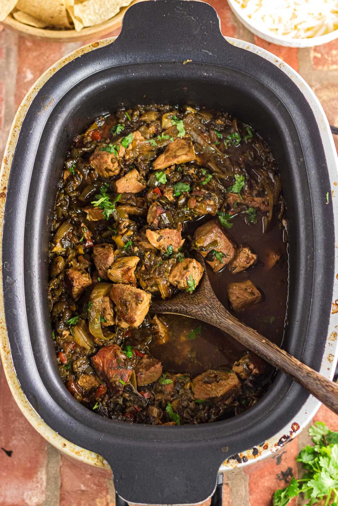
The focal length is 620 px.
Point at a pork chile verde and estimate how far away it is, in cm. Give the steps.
Pixel: (147, 256)
Edges: (155, 423), (175, 109)
Size in the image = √((175 - 155)² + (423 - 109)²) = 315 px
Physical size ≈ 26.0 cm
Distance from the camera = focal length × physical size / size in the image = 620 × 26.0 / 315 = 51.2 cm
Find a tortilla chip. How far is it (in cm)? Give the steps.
Pixel: (28, 20)
Edges: (12, 13), (46, 26)
Size in the image = √((46 - 12)² + (26 - 13)²) = 36 px
Physical size ≈ 3.4 cm
Distance from the camera = focal length × physical size / size in the image = 620 × 3.4 / 36 = 58.6 cm
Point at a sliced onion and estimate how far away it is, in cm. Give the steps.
Pixel: (97, 308)
Edges: (93, 336), (100, 283)
Size in the image = √((100 - 93)² + (336 - 283)²) = 53 px
Physical size ≈ 4.3 cm
Distance from the camera = focal length × physical size / size in the image = 620 × 4.3 / 53 = 50.3 cm
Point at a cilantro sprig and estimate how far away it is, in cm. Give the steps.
Pixel: (105, 202)
Edges: (100, 187), (110, 215)
Size in the image = √((110 - 100)² + (215 - 187)²) = 30 px
Physical size ≈ 2.5 cm
Distance from the camera = focal length × physical size / size in the image = 620 × 2.5 / 30 = 51.7 cm
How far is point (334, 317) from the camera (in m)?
0.455
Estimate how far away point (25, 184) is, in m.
0.476
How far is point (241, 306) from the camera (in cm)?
50.8
